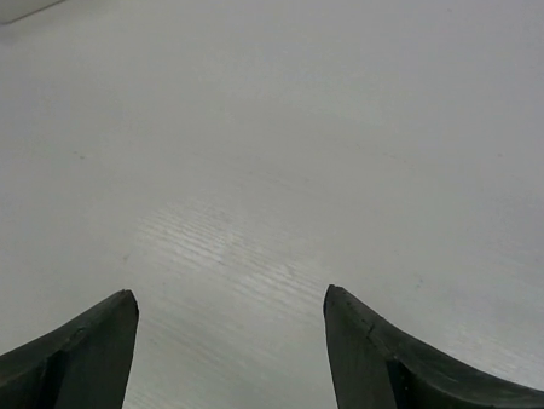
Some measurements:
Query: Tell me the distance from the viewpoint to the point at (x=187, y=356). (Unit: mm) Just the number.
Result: 271
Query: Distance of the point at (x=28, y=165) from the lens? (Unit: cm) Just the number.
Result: 33.2
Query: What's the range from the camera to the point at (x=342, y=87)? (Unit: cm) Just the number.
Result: 31.5
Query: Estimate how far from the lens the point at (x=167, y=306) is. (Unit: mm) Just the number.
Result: 283
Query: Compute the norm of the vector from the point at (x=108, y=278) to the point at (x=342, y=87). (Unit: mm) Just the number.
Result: 193
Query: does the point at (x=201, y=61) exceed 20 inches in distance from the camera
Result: no
